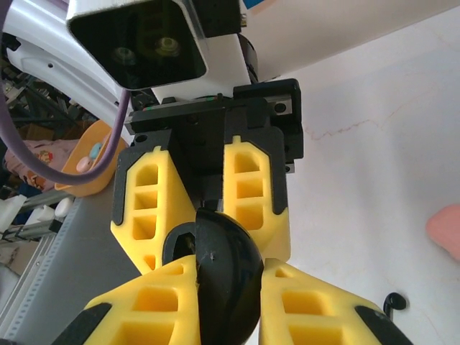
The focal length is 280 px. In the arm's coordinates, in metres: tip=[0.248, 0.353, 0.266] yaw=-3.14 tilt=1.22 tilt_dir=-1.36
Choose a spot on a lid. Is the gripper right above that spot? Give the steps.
Lid: at (226, 277)
Going straight down, the gripper lands at: (232, 273)
Error right in the picture ≈ 0.008 m, after correcting for the viewing angle (in raw pixels, the point is left of the landing spot)
Error up in the picture ≈ -0.008 m
Picture right, in the arm's axes = (cos(yaw), sin(yaw)) = (cos(-3.14), sin(-3.14)) = (-1.000, -0.002)
Picture up, in the arm's axes = (-sin(yaw), cos(yaw)) = (0.002, -1.000)
Move = error right * picture right + error up * picture up = 0.008 * (-1.000, -0.002) + (-0.008) * (0.002, -1.000) = (-0.008, 0.008) m
Target = tip + move = (0.248, 0.353) + (-0.008, 0.008) = (0.240, 0.361) m
Distance to move = sqrt((-0.008)^2 + 0.008^2) = 0.011 m
Lined up (within 0.02 m)? 0.011 < 0.02, so yes
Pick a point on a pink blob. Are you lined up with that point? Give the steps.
Pink blob: at (445, 231)
Going straight down, the gripper lands at: (232, 273)
Error right in the picture ≈ 0.105 m
Error up in the picture ≈ 0.097 m
Picture right, in the arm's axes = (cos(yaw), sin(yaw)) = (cos(-3.14), sin(-3.14)) = (-1.000, -0.002)
Picture up, in the arm's axes = (-sin(yaw), cos(yaw)) = (0.002, -1.000)
Move = error right * picture right + error up * picture up = 0.105 * (-1.000, -0.002) + 0.097 * (0.002, -1.000) = (-0.105, -0.097) m
Target = tip + move = (0.248, 0.353) + (-0.105, -0.097) = (0.143, 0.256) m
Distance to move = sqrt((-0.105)^2 + (-0.097)^2) = 0.143 m
Lined up (within 0.02 m)? 0.143 >= 0.02, so no
